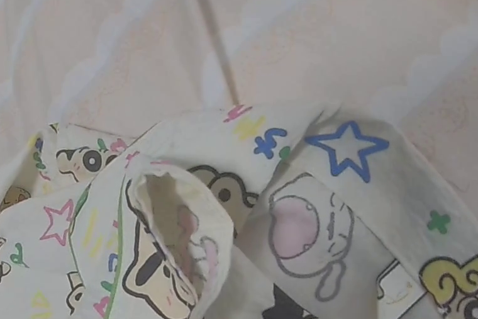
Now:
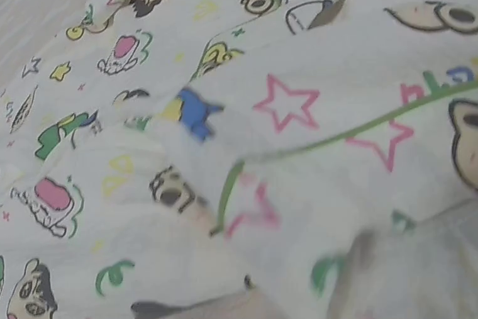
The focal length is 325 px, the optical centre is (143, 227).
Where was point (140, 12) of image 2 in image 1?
out of view
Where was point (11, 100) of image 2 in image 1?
out of view
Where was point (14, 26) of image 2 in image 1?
out of view
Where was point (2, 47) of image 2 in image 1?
out of view
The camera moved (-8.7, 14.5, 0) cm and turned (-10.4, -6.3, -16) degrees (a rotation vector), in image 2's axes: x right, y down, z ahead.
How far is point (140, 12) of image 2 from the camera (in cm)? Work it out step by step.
In image 1: out of view, so can't triangulate
Depth ≈ 23.3 cm
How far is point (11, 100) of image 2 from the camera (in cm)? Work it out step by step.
In image 1: out of view, so can't triangulate
Depth ≈ 31.6 cm
